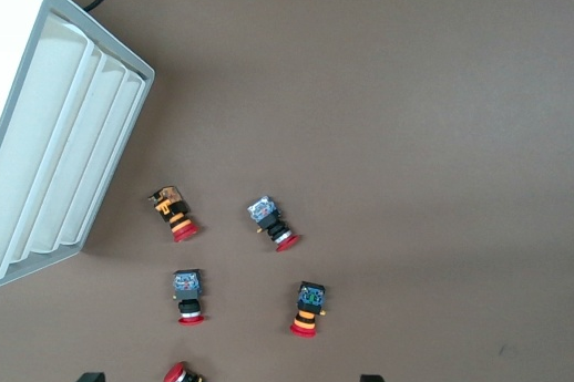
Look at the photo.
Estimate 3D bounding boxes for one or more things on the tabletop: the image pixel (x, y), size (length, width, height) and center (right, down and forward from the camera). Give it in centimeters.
- small toy figure: [167, 202], [7.6, 3.6, 3.5], [-15.5, 3.1, 59.7] cm
- small toy figure: [265, 213], [7.9, 3.8, 2.9], [-2.1, 4.8, 60.6] cm

